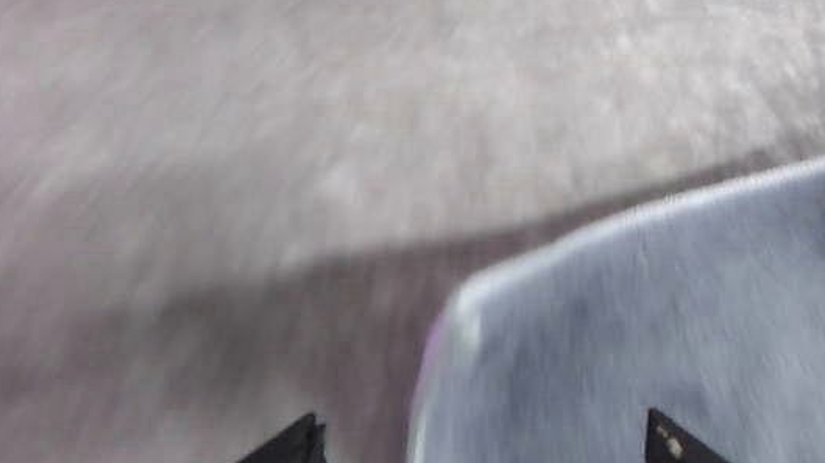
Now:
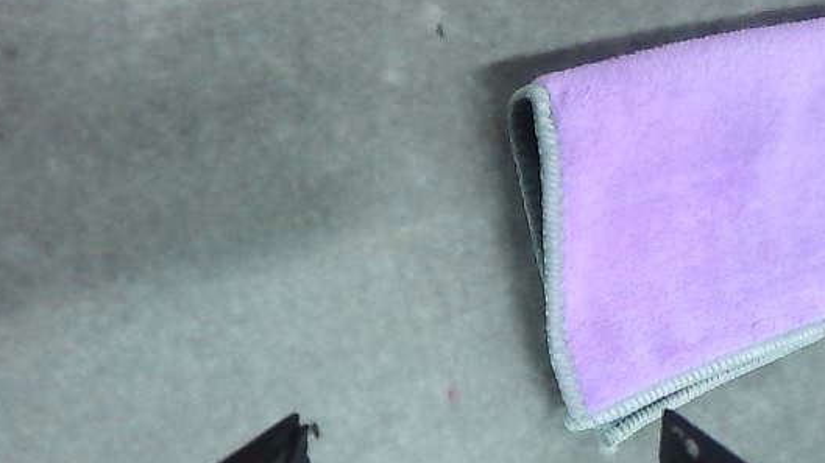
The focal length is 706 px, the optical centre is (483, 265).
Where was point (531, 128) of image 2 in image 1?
out of view
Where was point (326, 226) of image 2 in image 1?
out of view
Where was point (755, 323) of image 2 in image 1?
out of view
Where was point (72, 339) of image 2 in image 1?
out of view
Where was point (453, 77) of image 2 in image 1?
out of view
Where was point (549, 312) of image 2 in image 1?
out of view
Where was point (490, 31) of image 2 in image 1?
out of view
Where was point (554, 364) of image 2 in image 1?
out of view
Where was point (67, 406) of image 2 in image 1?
out of view
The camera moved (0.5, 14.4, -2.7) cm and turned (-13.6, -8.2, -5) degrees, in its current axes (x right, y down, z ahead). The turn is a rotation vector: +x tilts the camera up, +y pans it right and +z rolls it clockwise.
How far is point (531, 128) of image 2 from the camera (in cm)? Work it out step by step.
Match in image 1: out of view, so can't triangulate
Depth by eye ≈ 22.8 cm
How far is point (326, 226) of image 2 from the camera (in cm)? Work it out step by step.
Match in image 1: out of view, so can't triangulate
Depth by eye ≈ 20.8 cm
